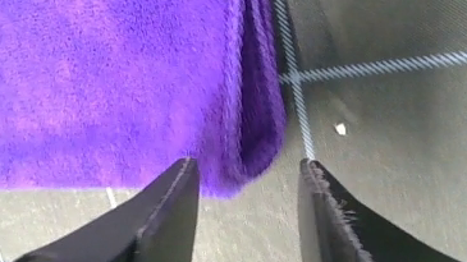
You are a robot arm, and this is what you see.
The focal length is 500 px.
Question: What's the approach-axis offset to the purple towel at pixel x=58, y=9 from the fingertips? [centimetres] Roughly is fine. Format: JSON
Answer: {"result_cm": 7}

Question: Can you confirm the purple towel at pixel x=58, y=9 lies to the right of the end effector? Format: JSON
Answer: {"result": false}

